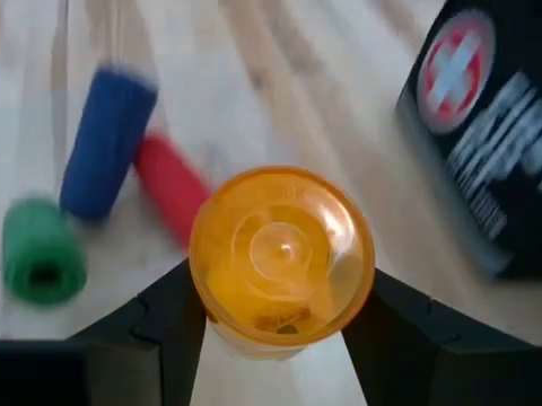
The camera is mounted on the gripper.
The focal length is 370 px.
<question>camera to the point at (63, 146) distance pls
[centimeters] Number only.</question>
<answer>30.3</answer>
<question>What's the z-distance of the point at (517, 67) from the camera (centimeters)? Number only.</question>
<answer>21.0</answer>
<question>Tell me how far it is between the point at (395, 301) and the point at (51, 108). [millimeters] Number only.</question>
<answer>359</answer>
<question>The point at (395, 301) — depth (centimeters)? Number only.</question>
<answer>7.5</answer>
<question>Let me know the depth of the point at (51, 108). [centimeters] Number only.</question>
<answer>32.7</answer>
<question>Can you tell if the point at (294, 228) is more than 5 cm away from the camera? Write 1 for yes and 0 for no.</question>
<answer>1</answer>
